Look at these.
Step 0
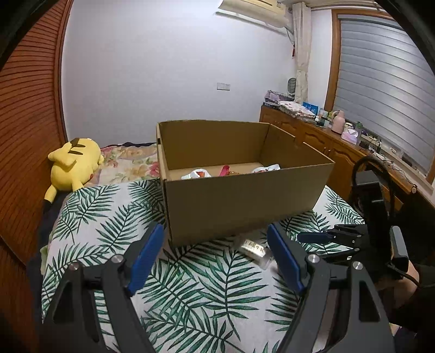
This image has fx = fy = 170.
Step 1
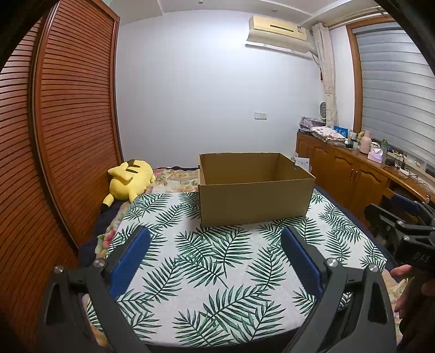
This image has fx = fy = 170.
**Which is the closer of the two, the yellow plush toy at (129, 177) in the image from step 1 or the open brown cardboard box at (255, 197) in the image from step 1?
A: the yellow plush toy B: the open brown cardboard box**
B

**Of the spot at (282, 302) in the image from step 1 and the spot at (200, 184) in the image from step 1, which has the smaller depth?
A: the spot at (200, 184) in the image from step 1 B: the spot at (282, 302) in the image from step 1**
B

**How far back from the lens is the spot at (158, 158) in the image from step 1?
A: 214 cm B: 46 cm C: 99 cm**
A

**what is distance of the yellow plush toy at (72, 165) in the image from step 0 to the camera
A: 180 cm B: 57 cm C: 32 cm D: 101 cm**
B

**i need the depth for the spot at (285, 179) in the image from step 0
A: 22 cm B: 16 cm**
A

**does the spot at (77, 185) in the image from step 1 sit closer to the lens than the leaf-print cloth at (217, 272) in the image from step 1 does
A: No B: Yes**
A

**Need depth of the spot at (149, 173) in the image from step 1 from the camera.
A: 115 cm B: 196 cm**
A

